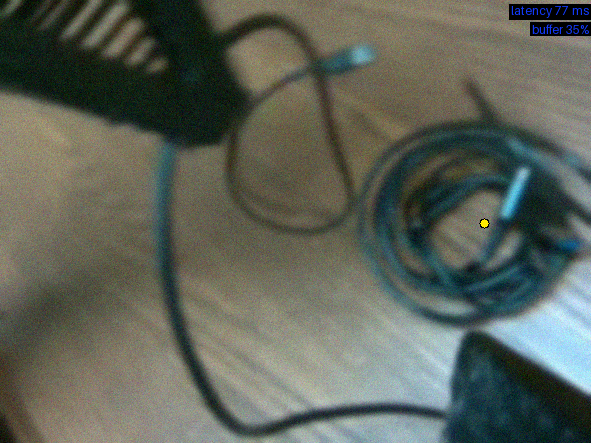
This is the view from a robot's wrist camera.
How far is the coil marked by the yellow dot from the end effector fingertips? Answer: 10.7 inches
